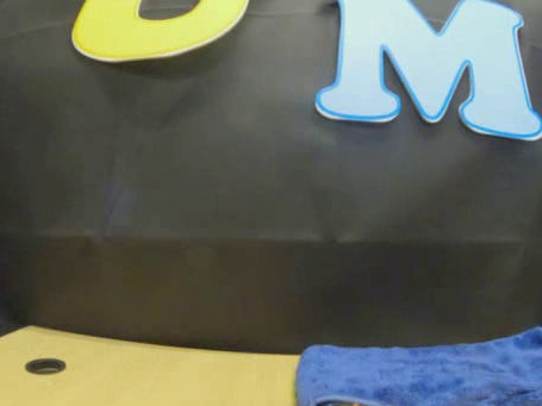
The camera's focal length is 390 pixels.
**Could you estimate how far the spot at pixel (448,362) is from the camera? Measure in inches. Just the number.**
17.0

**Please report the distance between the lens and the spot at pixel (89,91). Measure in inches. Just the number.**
22.8

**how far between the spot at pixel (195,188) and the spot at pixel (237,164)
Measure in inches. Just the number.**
2.9

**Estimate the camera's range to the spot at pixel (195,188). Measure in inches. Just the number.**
22.5

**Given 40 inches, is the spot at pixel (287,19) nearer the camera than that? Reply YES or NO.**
YES.

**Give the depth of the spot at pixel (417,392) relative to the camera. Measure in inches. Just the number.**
12.9

